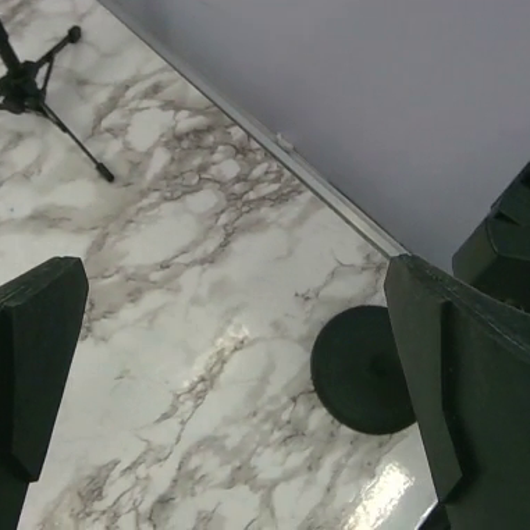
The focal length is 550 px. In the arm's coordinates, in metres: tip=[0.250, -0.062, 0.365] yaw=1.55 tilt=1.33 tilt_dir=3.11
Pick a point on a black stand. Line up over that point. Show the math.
Black stand: pixel (17, 95)
Going straight down, the gripper lands at: (243, 407)
Error right in the picture ≈ -0.212 m
Error up in the picture ≈ 0.271 m
Picture right, in the arm's axes = (cos(yaw), sin(yaw)) = (cos(1.55), sin(1.55)) = (0.021, 1.000)
Picture up, in the arm's axes = (-sin(yaw), cos(yaw)) = (-1.000, 0.021)
Move = error right · picture right + error up · picture up = -0.212 · (0.021, 1.000) + 0.271 · (-1.000, 0.021) = (-0.275, -0.206) m
New position = tip + move = (0.250, -0.062) + (-0.275, -0.206) = (-0.025, -0.268) m
Length of the move = √((-0.275)² + (-0.206)²) = 0.344 m
Lined up already (within 0.02 m)? 0.344 ≥ 0.02, so no
